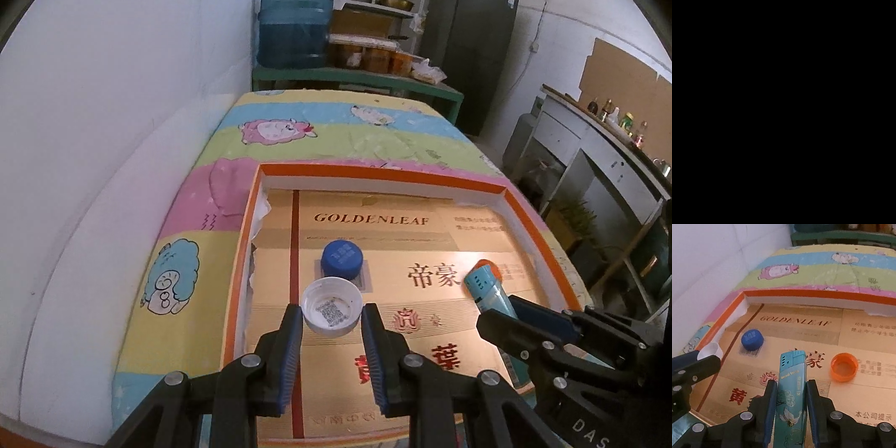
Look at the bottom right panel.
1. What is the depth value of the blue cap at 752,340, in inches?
8.2 inches
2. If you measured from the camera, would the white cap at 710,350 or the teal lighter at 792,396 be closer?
The teal lighter
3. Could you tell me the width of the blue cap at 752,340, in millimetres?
29 millimetres
